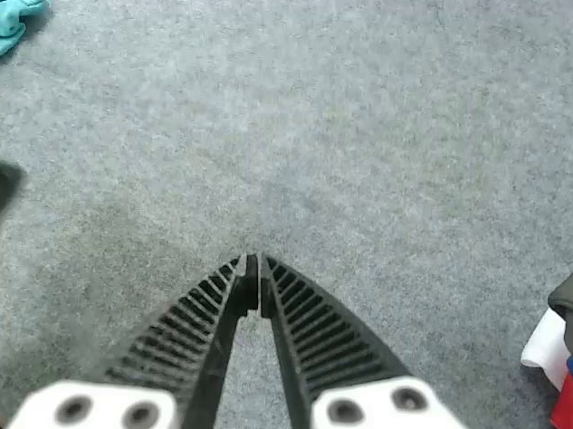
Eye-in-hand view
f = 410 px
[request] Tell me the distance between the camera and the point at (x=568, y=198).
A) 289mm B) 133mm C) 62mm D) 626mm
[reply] A) 289mm
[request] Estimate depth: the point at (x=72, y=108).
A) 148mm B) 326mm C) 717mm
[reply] B) 326mm
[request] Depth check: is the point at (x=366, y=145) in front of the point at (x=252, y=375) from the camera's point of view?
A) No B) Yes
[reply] A) No
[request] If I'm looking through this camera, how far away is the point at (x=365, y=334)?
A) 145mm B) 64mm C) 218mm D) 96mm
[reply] D) 96mm
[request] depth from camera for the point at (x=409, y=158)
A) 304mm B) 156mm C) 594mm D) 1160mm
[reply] A) 304mm
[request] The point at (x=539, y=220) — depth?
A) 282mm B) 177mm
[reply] A) 282mm
